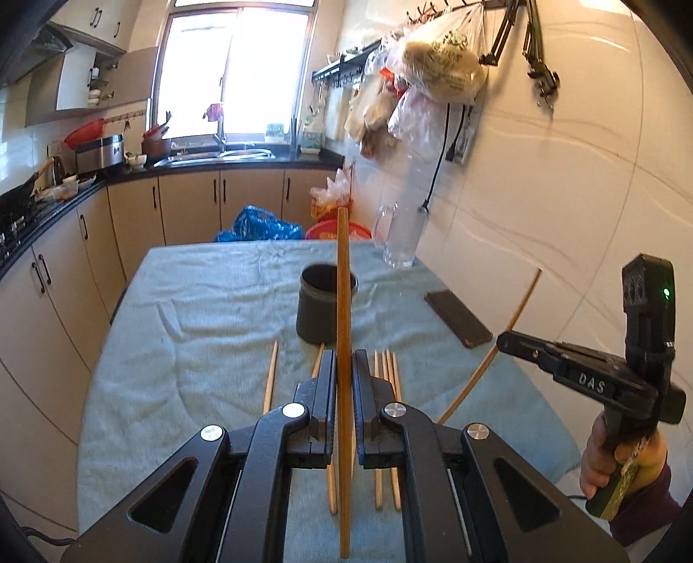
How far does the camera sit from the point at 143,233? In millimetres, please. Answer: 1227 mm
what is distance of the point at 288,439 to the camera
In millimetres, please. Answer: 69 mm
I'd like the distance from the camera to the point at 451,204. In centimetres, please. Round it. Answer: 73 cm
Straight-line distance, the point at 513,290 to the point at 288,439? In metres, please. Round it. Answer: 0.66 m
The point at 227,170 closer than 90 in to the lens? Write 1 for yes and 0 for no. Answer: 1
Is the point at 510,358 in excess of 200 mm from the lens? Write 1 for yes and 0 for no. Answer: 1
